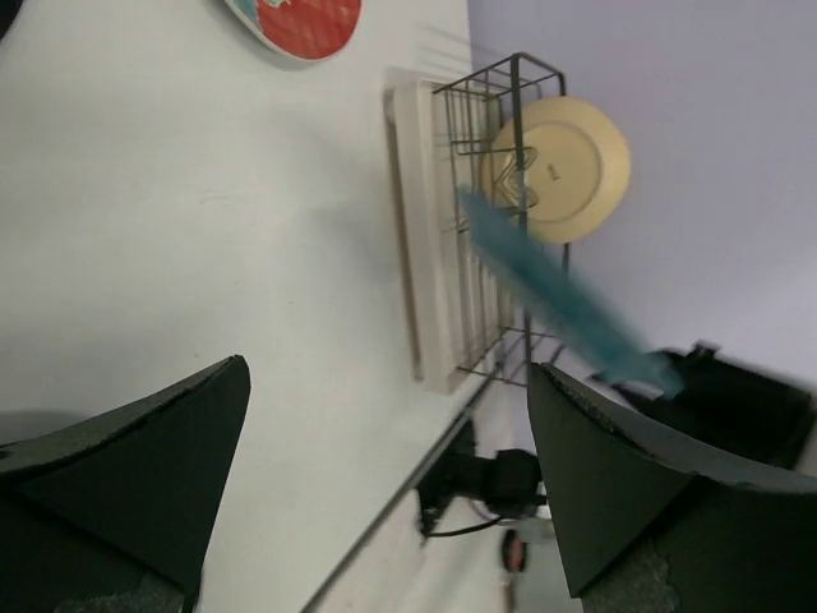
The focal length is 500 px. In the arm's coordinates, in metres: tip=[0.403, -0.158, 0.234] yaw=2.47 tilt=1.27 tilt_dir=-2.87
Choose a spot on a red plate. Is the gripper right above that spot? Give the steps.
Red plate: at (299, 21)
Going straight down, the gripper lands at: (14, 340)
Offset right in the image ≈ 0.190 m
Offset up in the image ≈ 0.257 m
Image right, in the arm's axes = (cos(yaw), sin(yaw)) = (cos(2.47), sin(2.47)) = (-0.783, 0.622)
Image up, in the arm's axes = (-sin(yaw), cos(yaw)) = (-0.622, -0.783)
Move = offset right × image right + offset up × image up = 0.190 × (-0.783, 0.622) + 0.257 × (-0.622, -0.783) = (-0.309, -0.083) m
Target = tip + move = (0.403, -0.158) + (-0.309, -0.083) = (0.094, -0.241) m
Length of the move = √((-0.309)² + (-0.083)²) = 0.320 m
Lined up (within 0.02 m)? 0.320 ≥ 0.02, so no
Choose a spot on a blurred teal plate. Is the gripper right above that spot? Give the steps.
Blurred teal plate: at (562, 299)
Going straight down, the gripper lands at: (14, 340)
Offset right in the image ≈ 0.167 m
Offset up in the image ≈ 0.026 m
Image right, in the arm's axes = (cos(yaw), sin(yaw)) = (cos(2.47), sin(2.47)) = (-0.783, 0.622)
Image up, in the arm's axes = (-sin(yaw), cos(yaw)) = (-0.622, -0.783)
Move = offset right × image right + offset up × image up = 0.167 × (-0.783, 0.622) + 0.026 × (-0.622, -0.783) = (-0.147, 0.084) m
Target = tip + move = (0.403, -0.158) + (-0.147, 0.084) = (0.256, -0.074) m
Length of the move = √((-0.147)² + 0.084²) = 0.169 m
Lined up (within 0.02 m)? 0.169 ≥ 0.02, so no
